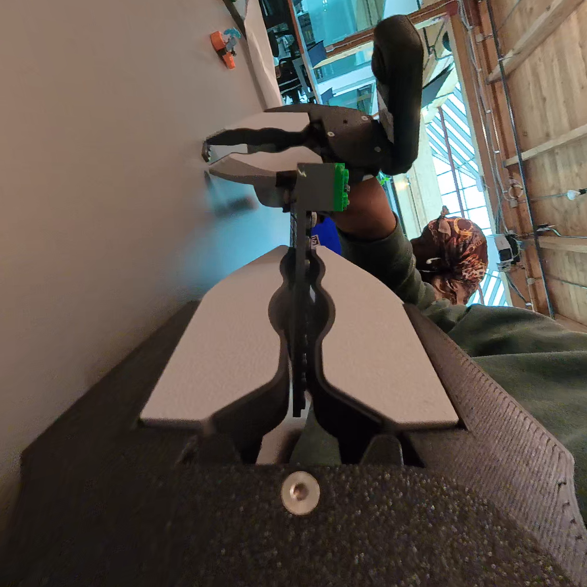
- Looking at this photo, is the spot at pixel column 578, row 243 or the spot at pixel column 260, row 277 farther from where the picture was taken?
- The spot at pixel column 578, row 243
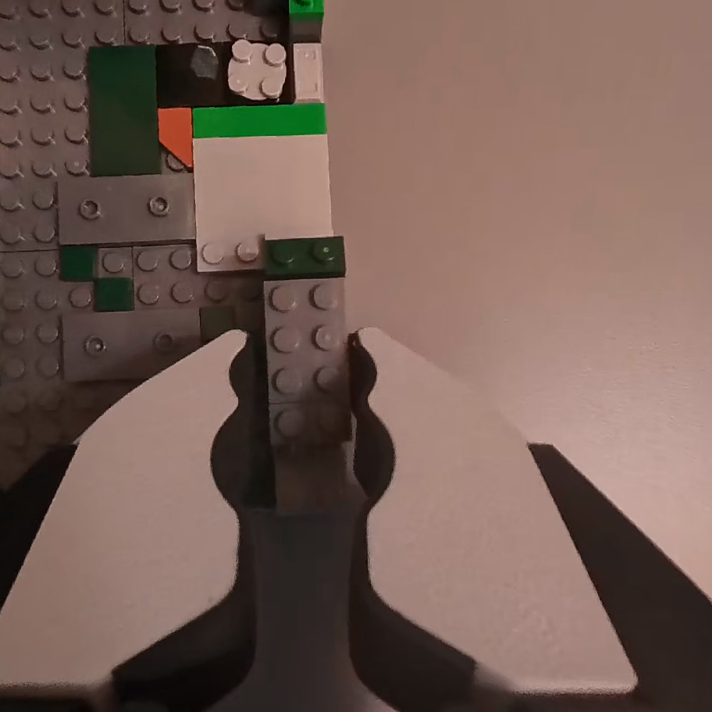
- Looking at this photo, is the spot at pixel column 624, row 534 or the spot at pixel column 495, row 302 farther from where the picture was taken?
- The spot at pixel column 495, row 302
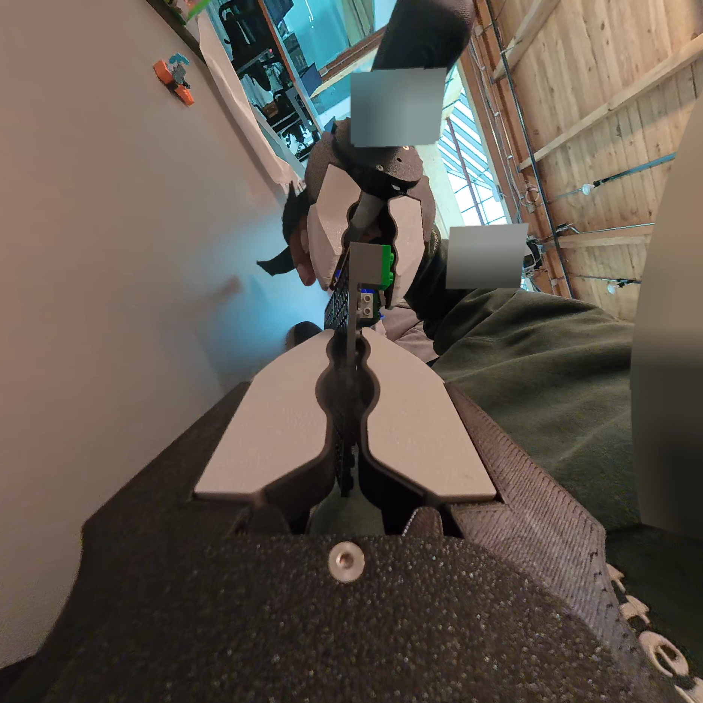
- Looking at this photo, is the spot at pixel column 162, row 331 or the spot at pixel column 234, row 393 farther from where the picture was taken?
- The spot at pixel column 162, row 331
